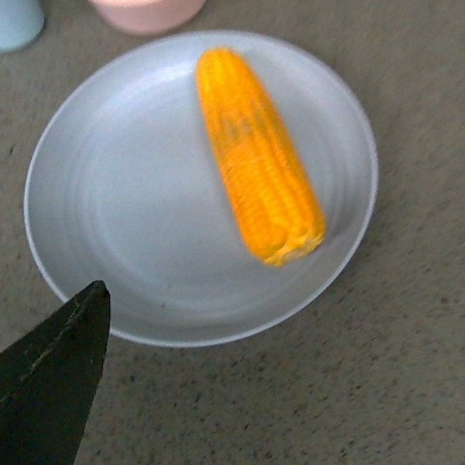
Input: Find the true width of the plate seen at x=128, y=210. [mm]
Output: 221 millimetres.
